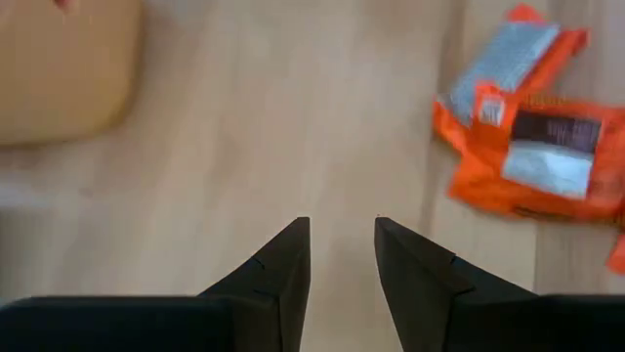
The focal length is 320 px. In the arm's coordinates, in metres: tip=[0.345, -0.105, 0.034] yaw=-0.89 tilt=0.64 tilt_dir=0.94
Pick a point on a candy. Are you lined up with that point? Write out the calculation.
Candy: at (532, 147)
Spot straight below the gripper: (354, 243)
Offset right in the picture ≈ 0.072 m
Offset up in the picture ≈ 0.033 m
Picture right, in the arm's axes = (cos(yaw), sin(yaw)) = (cos(-0.89), sin(-0.89)) = (0.629, -0.777)
Picture up, in the arm's axes = (-sin(yaw), cos(yaw)) = (0.777, 0.629)
Move = offset right × picture right + offset up × picture up = 0.072 × (0.629, -0.777) + 0.033 × (0.777, 0.629) = (0.071, -0.035) m
Goal = tip + move = (0.345, -0.105) + (0.071, -0.035) = (0.416, -0.140) m
Length of the move = √(0.071² + (-0.035)²) = 0.079 m
Lined up (within 0.02 m)? 0.079 ≥ 0.02, so no
